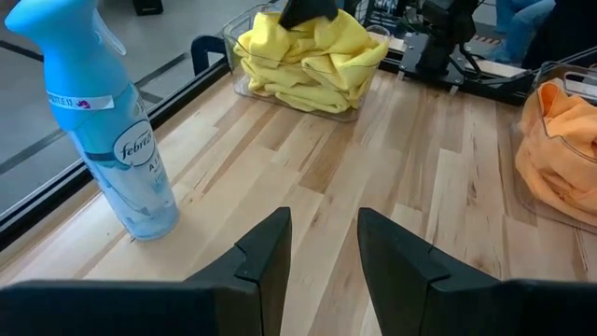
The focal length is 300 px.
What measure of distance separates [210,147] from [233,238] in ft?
0.52

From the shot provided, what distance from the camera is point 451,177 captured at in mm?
433

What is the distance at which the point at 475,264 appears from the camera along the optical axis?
0.34 metres

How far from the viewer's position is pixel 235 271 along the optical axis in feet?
0.21

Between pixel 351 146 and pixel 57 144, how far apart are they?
1829 mm

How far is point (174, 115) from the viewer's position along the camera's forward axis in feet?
1.59

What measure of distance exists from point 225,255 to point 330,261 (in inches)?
10.87

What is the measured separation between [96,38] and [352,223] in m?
0.30

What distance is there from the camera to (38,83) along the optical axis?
2.00m

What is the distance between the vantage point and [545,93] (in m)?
0.44

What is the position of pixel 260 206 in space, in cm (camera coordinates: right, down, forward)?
(-4.9, 4.4, 37.3)

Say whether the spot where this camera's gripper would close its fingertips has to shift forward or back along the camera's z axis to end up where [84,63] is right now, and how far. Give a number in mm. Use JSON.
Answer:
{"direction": "forward", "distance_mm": 86}

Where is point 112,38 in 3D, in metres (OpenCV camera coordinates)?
(-0.131, -0.092, 0.208)

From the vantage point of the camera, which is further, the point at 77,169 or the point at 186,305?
the point at 77,169

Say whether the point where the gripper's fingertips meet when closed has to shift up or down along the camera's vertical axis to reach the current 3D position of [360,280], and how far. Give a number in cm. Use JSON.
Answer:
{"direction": "down", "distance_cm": 9.6}

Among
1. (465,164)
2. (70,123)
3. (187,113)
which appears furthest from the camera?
(187,113)

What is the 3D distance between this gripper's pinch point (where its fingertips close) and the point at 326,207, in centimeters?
27.3

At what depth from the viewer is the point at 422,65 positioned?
2.001ft

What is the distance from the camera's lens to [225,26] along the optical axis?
0.50 meters

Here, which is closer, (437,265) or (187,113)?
(437,265)

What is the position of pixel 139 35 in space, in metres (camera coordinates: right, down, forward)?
(-1.385, -1.167, 2.573)

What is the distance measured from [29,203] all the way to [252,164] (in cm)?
25.7

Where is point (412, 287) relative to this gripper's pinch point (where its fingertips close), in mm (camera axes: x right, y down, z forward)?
(14, 6, -45)

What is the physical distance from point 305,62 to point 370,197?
0.742 ft

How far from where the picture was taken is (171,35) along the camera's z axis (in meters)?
2.62

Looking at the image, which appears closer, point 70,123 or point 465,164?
point 70,123

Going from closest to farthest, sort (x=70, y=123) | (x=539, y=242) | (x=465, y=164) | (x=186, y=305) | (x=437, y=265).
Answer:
1. (x=186, y=305)
2. (x=437, y=265)
3. (x=70, y=123)
4. (x=539, y=242)
5. (x=465, y=164)
